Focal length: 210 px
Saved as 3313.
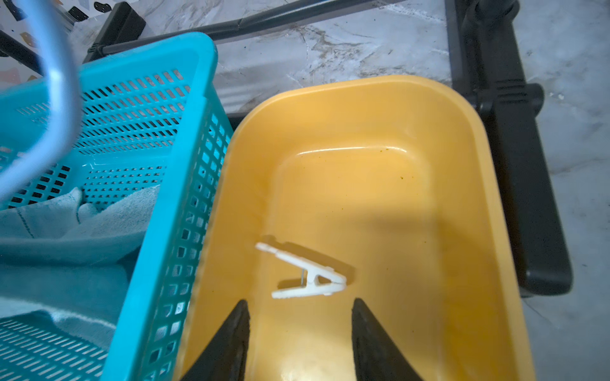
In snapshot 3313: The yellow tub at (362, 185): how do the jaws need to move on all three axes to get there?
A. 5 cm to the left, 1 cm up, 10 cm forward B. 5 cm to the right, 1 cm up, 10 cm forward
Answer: B
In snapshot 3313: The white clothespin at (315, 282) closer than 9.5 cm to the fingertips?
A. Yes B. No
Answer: A
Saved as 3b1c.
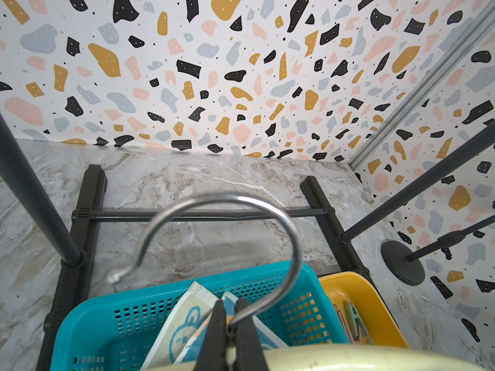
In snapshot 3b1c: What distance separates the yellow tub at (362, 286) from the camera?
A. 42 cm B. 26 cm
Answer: A
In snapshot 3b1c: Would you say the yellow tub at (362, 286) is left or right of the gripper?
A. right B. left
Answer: A
